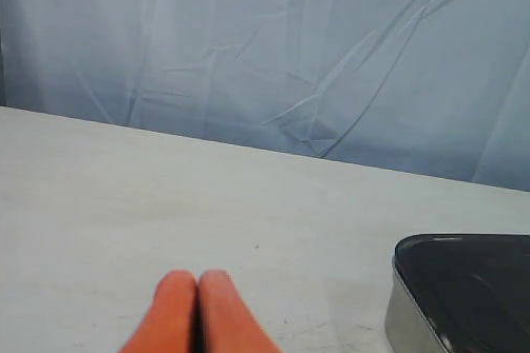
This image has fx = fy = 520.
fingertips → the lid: 12.6 in
